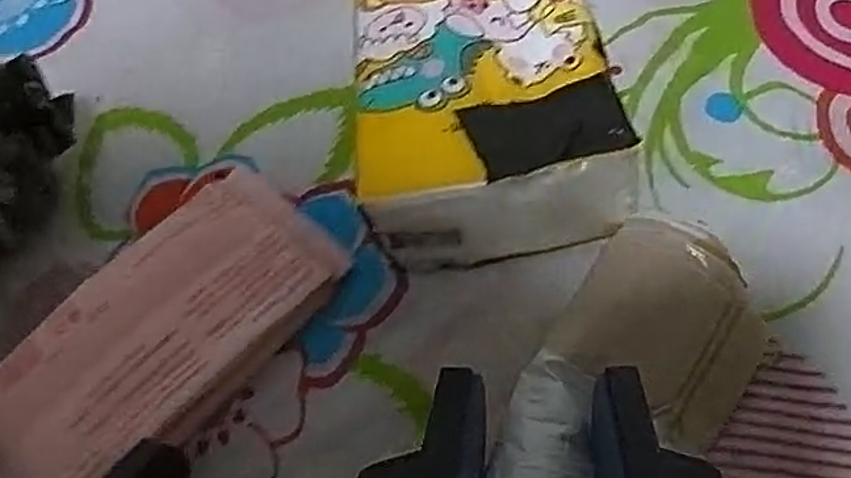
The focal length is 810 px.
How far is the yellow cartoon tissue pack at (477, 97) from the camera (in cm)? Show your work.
Real span ≈ 4.8 cm
Edges: (356, 122), (607, 72)
Span in pixels = √((607 − 356)² + (122 − 72)²) = 256 px
Depth = focal length × real span / span in pixels = 810 × 4.8 / 256 = 15.2 cm
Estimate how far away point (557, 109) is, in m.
0.147
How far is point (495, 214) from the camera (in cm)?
14.2
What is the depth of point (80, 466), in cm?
12.3
